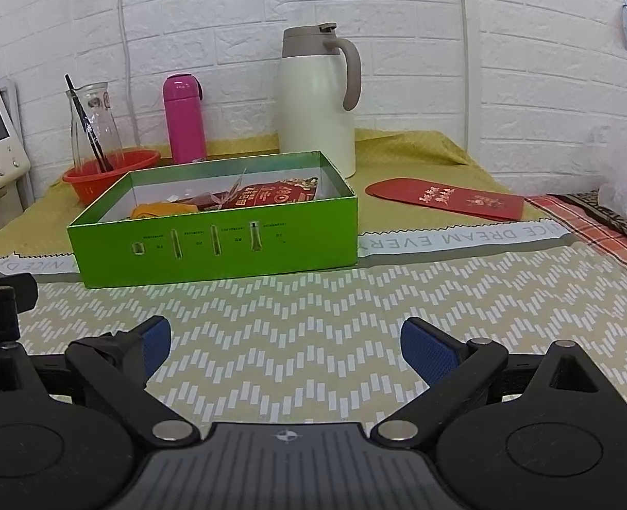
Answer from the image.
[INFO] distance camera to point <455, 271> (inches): 13.7
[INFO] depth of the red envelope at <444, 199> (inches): 20.2
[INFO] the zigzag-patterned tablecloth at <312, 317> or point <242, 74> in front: zigzag-patterned tablecloth at <312, 317>
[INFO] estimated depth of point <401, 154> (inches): 27.8
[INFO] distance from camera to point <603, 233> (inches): 21.8
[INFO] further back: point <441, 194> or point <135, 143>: point <135, 143>
